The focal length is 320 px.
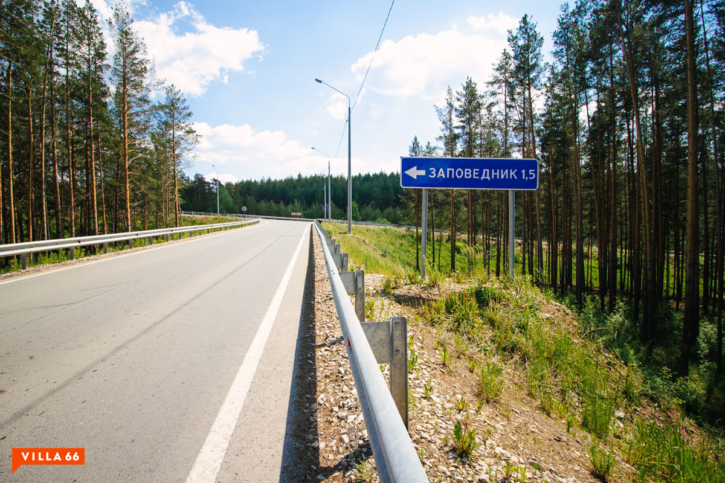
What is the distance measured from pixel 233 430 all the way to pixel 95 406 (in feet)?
4.38

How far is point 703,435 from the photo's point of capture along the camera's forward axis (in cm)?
480

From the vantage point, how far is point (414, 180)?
26.1ft

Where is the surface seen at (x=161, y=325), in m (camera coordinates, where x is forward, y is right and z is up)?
(4.79, -2.98, -1.24)

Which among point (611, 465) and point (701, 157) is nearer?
point (611, 465)

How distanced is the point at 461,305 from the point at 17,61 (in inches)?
901

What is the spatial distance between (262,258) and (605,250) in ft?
73.3

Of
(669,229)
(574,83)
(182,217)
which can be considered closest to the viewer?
(574,83)

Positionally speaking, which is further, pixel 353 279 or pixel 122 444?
pixel 353 279

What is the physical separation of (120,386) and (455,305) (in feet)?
15.8

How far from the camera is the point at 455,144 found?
1166 inches

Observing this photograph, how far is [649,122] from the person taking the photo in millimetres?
18688

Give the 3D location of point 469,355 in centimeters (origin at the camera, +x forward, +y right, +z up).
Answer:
(430, 142, -152)

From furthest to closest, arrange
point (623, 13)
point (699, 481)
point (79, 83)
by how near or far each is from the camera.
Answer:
point (79, 83) → point (623, 13) → point (699, 481)

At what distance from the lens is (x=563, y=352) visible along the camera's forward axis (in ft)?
15.6

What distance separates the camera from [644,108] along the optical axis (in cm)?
1791

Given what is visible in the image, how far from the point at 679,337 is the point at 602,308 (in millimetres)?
4147

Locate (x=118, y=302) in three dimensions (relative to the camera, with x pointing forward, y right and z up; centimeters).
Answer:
(584, -441, -111)

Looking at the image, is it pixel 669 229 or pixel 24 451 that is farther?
pixel 669 229

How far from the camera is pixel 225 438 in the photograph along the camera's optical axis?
2.43m

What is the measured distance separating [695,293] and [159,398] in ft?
52.6

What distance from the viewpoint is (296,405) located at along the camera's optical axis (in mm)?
2908

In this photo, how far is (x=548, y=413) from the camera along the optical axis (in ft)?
11.2
